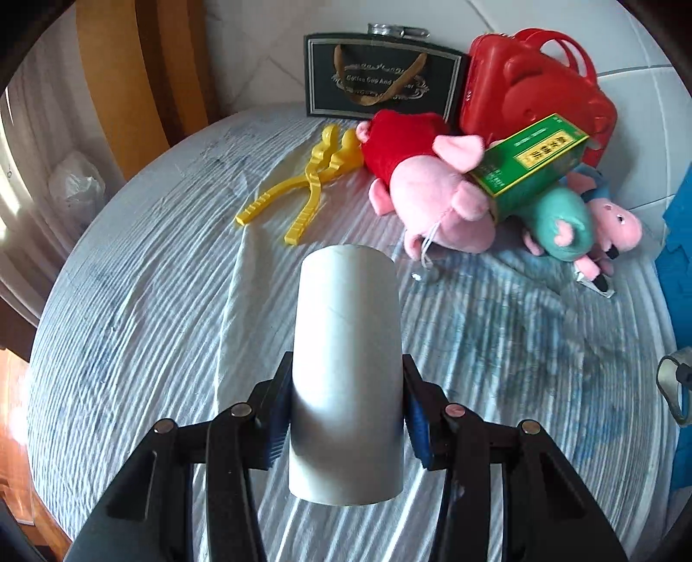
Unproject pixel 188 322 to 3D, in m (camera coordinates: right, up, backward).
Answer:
(-0.132, -0.026, -0.197)

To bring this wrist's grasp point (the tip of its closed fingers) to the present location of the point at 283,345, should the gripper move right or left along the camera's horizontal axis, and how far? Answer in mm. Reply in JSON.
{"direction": "left", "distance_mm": 45}

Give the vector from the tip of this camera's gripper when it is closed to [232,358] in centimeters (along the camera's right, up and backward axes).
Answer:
(-8.4, -1.5, -5.2)

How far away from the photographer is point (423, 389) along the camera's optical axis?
0.088 meters

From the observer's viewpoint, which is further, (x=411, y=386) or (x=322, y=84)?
(x=322, y=84)

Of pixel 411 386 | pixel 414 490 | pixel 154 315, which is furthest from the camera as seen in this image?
pixel 154 315

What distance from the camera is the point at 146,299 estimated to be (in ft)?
0.679

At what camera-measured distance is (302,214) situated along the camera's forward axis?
0.832 ft

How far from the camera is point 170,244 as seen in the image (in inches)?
9.65

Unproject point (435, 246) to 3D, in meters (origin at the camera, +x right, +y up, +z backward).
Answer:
(0.087, 0.044, -0.243)

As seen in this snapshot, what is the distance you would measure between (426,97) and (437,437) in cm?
48.1

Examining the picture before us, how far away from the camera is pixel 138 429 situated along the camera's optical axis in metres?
0.143

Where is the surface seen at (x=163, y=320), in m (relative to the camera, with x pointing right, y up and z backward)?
(-0.161, -0.025, -0.196)

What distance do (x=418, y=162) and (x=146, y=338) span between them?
28.6 centimetres

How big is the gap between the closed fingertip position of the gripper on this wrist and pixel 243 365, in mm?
91

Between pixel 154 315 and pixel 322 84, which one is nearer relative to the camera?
pixel 154 315

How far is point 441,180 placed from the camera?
0.196 metres

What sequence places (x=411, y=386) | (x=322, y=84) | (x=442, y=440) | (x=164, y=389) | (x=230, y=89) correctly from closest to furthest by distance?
(x=442, y=440)
(x=411, y=386)
(x=164, y=389)
(x=322, y=84)
(x=230, y=89)

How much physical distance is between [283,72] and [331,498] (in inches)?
26.01

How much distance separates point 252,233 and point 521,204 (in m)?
0.282

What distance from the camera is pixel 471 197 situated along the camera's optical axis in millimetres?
189

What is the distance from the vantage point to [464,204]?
19.1cm

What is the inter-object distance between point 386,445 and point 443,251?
0.202 m

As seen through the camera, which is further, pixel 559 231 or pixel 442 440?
pixel 559 231

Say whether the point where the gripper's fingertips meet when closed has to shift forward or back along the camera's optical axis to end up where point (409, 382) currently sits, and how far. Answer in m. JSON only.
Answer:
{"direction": "back", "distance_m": 0.037}

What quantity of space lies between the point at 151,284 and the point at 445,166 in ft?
0.977

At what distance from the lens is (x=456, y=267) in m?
0.232
